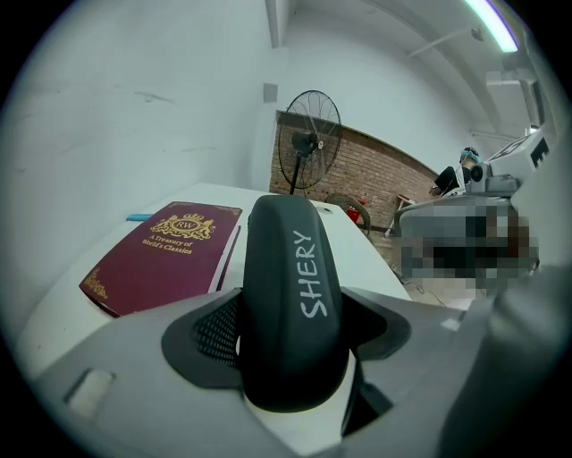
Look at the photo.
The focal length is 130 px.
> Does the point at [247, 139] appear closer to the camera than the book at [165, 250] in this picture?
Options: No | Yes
No
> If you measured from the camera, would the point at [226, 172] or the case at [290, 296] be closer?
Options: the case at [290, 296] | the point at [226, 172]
the case at [290, 296]
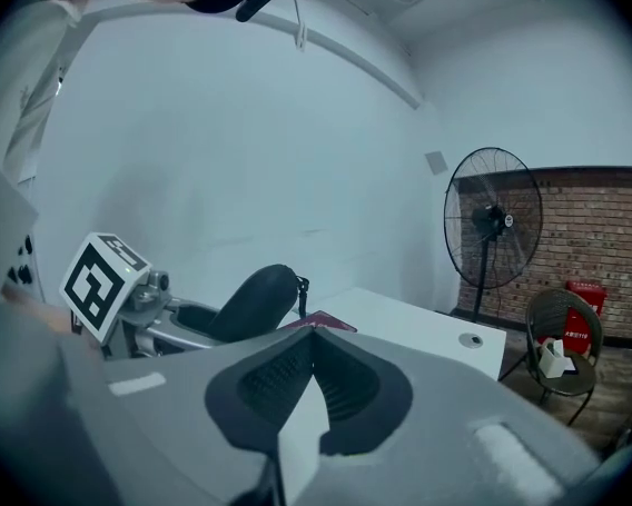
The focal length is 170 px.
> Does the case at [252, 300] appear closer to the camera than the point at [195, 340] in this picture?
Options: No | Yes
No
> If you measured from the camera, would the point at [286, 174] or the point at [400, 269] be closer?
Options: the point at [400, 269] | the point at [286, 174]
the point at [286, 174]
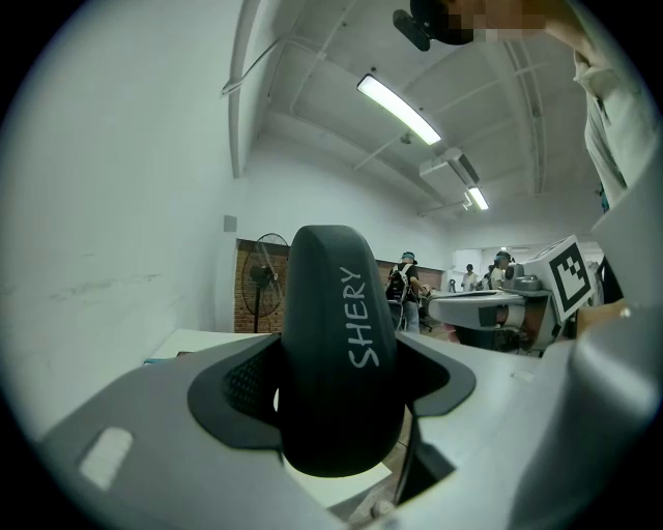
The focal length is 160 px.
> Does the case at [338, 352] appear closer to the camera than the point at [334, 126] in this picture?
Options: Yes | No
Yes
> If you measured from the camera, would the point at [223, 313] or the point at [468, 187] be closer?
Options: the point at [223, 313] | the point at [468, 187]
the point at [223, 313]
